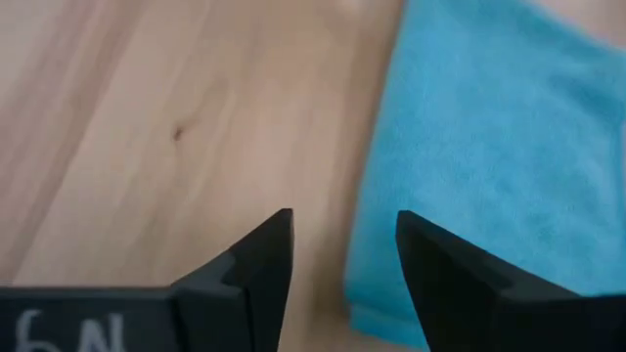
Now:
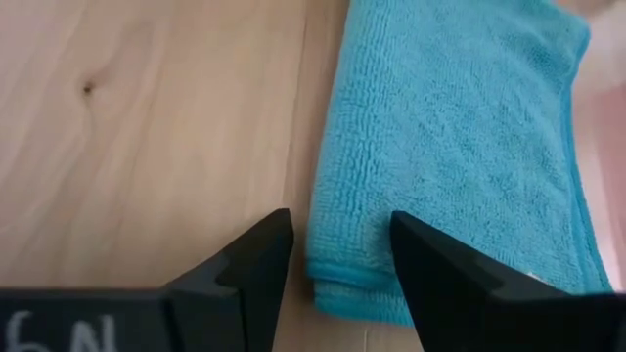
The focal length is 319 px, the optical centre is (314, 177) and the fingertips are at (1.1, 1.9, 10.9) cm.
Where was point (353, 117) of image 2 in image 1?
[391, 158]
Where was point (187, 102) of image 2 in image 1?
[251, 147]
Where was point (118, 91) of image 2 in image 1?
[200, 135]
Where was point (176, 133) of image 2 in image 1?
[242, 171]
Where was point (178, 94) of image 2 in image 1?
[244, 141]
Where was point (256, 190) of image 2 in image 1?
[304, 217]
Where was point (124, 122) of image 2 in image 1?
[203, 161]
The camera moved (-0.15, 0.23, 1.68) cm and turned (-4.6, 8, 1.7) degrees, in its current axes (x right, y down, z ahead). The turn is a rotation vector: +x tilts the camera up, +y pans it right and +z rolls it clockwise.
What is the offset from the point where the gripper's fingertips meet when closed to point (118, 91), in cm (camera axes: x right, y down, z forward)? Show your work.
Match in image 1: (200, 135)
Lens distortion: small
With the camera's turn undone = (200, 135) rotated by (4.6, -8, -1.7) degrees = (143, 109)
Shift in x = 143 - 118 = 25 px
Pixels from centre = 143 - 314 = -171 px
Depth = (focal length * move right - pixels from centre * move ahead) / shift = (319 * (-0.15) - (-171) * 1.68) / 25 = (-47.85 - (-287.28)) / 25 = 239.43 / 25 = 9.6 cm
Right of the camera = (x - centre x) * depth / focal length = (118 - 314) * 9.6 / 319 = -5.9 cm
Down from the camera = (y - centre y) * depth / focal length = (91 - 177) * 9.6 / 319 = -2.6 cm
Offset = (right, down, depth) - fingertips = (-5.9, -2.6, 9.6) - (1.1, 1.9, 10.9) = (-7.0, -4.5, -1.3) cm
Between the fingers? no
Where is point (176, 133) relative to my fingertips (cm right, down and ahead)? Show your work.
Match in image 1: (242, 171)
Lens distortion: small, but the parallax is too slight for a reliable depth
Depth: about 9.6 cm
Right of the camera = (x - centre x) * depth / focal length = (176 - 314) * 9.6 / 319 = -4.2 cm
Down from the camera = (y - centre y) * depth / focal length = (133 - 177) * 9.6 / 319 = -1.3 cm
Offset = (right, down, depth) - fingertips = (-4.2, -1.3, 9.6) - (1.1, 1.9, 10.9) = (-5.3, -3.2, -1.3) cm
Between the fingers? no
